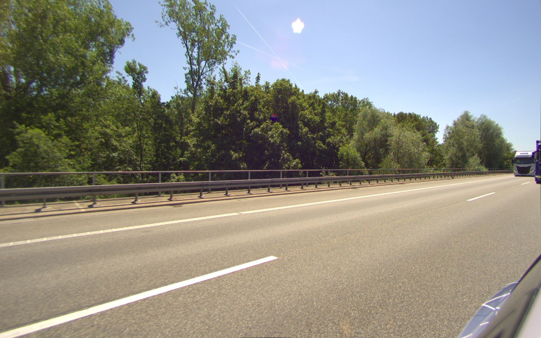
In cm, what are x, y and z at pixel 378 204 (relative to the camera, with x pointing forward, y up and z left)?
(1062, -141, -424)

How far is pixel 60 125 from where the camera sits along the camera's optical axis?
84.2ft

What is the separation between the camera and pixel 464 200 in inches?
455

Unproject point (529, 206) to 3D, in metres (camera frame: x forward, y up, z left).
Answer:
(10.35, -1.43, -9.70)

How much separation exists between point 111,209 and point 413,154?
1423 inches

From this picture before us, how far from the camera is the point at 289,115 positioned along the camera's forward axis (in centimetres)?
2433

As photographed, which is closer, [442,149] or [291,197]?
[291,197]

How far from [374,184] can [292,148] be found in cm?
687

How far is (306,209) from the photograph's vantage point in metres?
9.34

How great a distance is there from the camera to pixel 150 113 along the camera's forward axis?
32132 mm

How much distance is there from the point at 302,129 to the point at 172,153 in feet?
78.5

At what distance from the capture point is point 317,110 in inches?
1097

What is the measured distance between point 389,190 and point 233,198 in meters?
10.0

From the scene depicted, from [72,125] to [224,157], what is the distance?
1733cm

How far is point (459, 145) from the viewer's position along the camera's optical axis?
54633 mm

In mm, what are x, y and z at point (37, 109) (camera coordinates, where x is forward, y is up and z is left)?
(25062, 4831, 20517)

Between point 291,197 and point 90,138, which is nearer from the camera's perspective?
point 291,197

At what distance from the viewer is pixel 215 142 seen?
2012cm

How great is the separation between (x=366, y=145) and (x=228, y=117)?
31.9m

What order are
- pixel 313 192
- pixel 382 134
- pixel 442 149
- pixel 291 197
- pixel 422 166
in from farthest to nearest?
1. pixel 442 149
2. pixel 382 134
3. pixel 422 166
4. pixel 313 192
5. pixel 291 197

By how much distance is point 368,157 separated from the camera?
5166cm

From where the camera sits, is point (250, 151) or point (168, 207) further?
point (250, 151)

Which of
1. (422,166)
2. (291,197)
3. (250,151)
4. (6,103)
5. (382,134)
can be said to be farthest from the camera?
(382,134)
